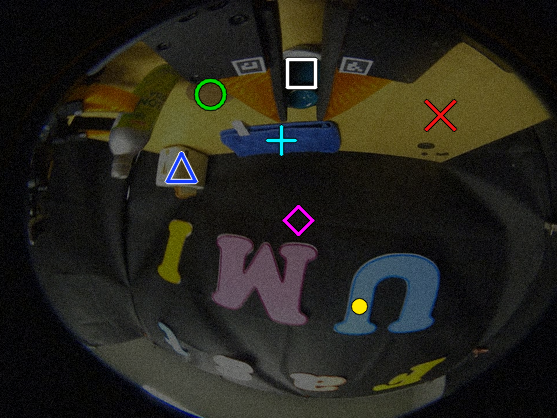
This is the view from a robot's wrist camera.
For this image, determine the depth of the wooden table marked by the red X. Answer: 21.8 centimetres.
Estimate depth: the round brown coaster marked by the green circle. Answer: 27.6 centimetres.
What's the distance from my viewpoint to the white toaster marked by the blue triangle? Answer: 63.6 centimetres.
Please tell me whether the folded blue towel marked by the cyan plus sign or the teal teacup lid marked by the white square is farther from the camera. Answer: The folded blue towel.
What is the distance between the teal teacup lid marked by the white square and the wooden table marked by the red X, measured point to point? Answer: 35.1 centimetres.
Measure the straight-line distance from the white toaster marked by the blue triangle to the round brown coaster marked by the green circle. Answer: 43.7 centimetres.
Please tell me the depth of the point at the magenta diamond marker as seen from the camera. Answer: 60.5 centimetres.
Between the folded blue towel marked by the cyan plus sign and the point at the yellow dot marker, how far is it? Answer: 61.9 centimetres.
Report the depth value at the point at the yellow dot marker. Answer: 49.0 centimetres.
